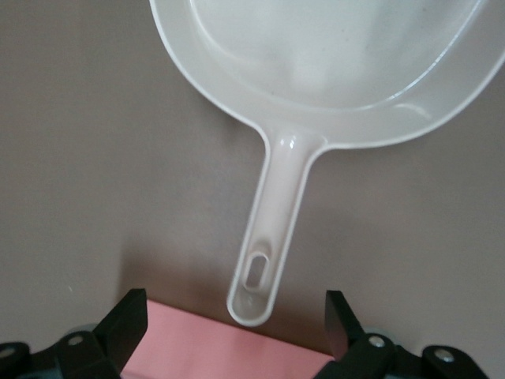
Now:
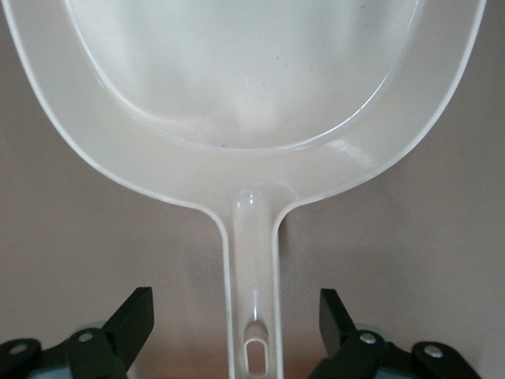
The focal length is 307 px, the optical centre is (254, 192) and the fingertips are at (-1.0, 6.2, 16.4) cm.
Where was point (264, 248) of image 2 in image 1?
[292, 180]
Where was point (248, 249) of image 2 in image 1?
[279, 176]
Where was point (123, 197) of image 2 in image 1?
[168, 113]
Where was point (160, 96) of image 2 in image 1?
[233, 33]
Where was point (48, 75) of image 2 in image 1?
out of view
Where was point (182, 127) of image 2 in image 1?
[243, 66]
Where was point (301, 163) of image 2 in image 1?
[335, 123]
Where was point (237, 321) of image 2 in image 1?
[252, 233]
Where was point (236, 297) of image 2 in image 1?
[257, 215]
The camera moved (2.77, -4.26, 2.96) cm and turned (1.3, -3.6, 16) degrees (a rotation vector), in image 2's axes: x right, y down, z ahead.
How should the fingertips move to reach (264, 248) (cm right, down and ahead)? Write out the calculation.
Same point in image 1: (292, 180)
Lens distortion: small
With the camera's turn undone = (292, 180) rotated by (-1.3, 3.6, -16) degrees = (308, 174)
Disparity in y = 174 − 248 = -74 px
Pixels from centre = 174 − 192 = -18 px
Depth = (focal length × move down − pixels from centre × move ahead) ÷ disparity = (307 × (-4.26) − (-18) × 2.96) ÷ (-74) = (-1307.82 − (-53.28)) ÷ (-74) = -1254.54 ÷ (-74) = 17.0 cm
Right of the camera = (x − centre x) × depth ÷ focal length = (264 − 254) × 17.0 ÷ 307 = 0.6 cm
Down from the camera = (y − centre y) × depth ÷ focal length = (248 − 192) × 17.0 ÷ 307 = 3.1 cm
Offset = (right, down, depth) − fingertips = (0.6, 3.1, 17.0) − (-1.0, 6.2, 16.4) = (1.6, -3.1, 0.6) cm
Between the fingers? no
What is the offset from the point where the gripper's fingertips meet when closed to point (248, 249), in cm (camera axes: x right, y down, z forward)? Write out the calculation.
Same point in image 1: (279, 176)
Lens distortion: small
With the camera's turn undone = (279, 176) rotated by (-1.3, 3.6, -16) degrees = (294, 174)
Disparity in y = 174 − 249 = -75 px
Pixels from centre = 174 − 192 = -18 px
Depth = (focal length × move down − pixels from centre × move ahead) ÷ disparity = (307 × (-4.26) − (-18) × 2.96) ÷ (-75) = (-1307.82 − (-53.28)) ÷ (-75) = -1254.54 ÷ (-75) = 16.7 cm
Right of the camera = (x − centre x) × depth ÷ focal length = (248 − 254) × 16.7 ÷ 307 = -0.3 cm
Down from the camera = (y − centre y) × depth ÷ focal length = (249 − 192) × 16.7 ÷ 307 = 3.1 cm
Offset = (right, down, depth) − fingertips = (-0.3, 3.1, 16.7) − (-1.0, 6.2, 16.4) = (0.7, -3.1, 0.3) cm
Between the fingers? no
